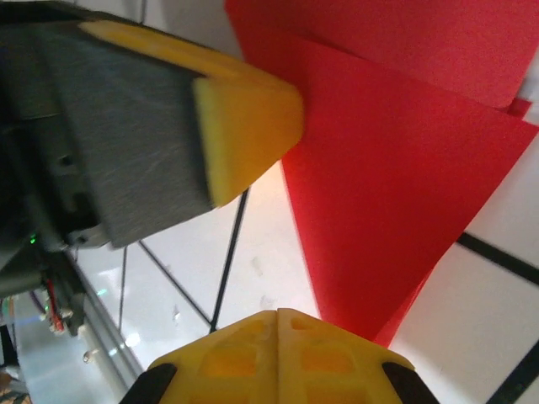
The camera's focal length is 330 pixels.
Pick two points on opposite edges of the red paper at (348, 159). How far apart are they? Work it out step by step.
Actual size: about 6.5 cm
Opposite edges: (307, 264), (385, 69)
Apparent size = sqrt((385 - 307)^2 + (264 - 69)^2) = 210 px
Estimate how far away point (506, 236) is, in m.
0.074
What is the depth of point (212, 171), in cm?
8.6
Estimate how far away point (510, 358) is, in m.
0.077
